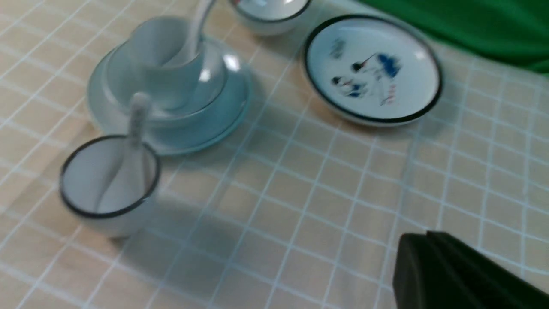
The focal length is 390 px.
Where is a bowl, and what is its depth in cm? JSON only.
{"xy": [256, 15], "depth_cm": 53.4}
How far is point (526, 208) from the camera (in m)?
0.453
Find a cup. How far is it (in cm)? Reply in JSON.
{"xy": [168, 80], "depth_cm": 38.4}
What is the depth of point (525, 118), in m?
0.533
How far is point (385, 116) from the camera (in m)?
0.488
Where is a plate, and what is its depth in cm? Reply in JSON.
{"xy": [372, 67], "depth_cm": 53.6}
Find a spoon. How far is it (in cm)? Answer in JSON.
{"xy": [125, 191], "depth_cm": 35.6}
